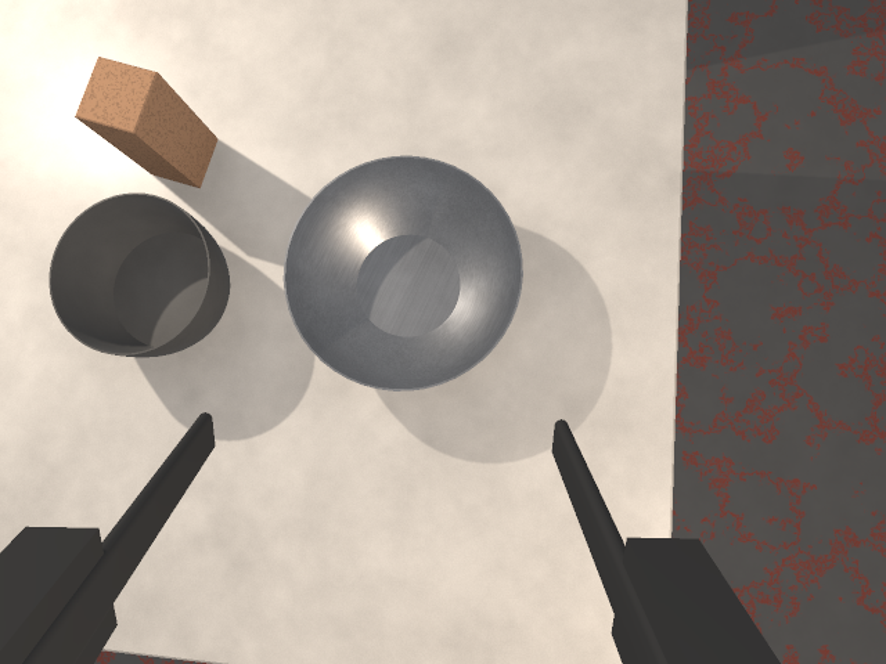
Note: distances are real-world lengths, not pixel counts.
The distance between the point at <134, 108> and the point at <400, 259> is 0.18 meters.
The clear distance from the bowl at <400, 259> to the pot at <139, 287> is 0.04 meters.
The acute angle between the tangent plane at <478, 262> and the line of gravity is 51°.
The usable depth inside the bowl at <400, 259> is 0.04 meters.
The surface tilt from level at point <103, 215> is 88°.
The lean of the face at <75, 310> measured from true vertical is 4°.
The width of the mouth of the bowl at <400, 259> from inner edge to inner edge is 0.14 meters.
